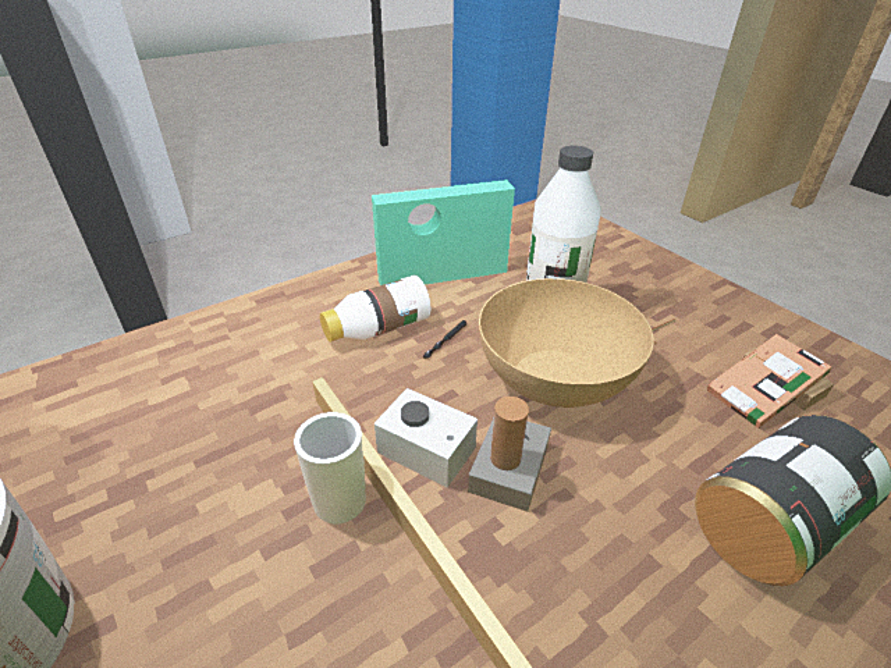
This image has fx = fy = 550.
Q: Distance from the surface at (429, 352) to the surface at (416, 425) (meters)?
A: Around 0.128 metres
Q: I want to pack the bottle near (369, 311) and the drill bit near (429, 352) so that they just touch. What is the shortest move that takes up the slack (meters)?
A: Around 0.027 metres
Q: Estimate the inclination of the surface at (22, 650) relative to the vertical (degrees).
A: Around 4 degrees
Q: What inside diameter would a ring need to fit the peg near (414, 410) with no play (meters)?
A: Around 0.023 metres
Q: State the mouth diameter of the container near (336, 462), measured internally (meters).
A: Around 0.037 metres
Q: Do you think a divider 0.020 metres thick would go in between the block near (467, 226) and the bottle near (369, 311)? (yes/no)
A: Yes
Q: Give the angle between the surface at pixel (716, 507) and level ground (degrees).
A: Around 90 degrees
